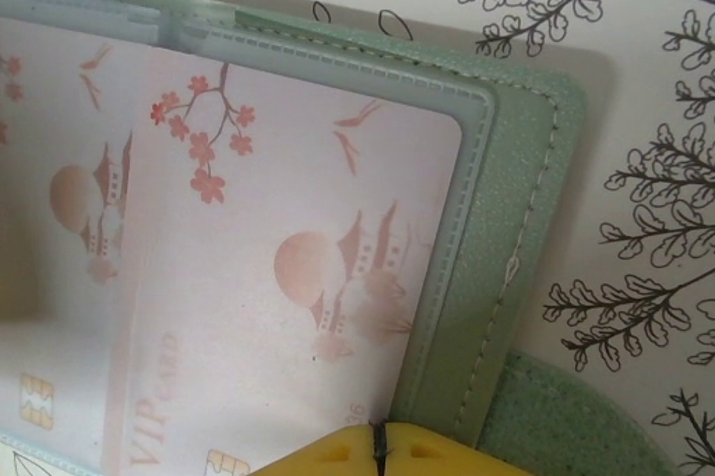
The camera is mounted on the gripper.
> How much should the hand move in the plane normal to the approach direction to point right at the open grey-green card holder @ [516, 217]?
Right by 2.1 centimetres, then up by 4.0 centimetres
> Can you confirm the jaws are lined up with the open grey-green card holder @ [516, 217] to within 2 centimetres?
No
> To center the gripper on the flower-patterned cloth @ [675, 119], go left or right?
Right
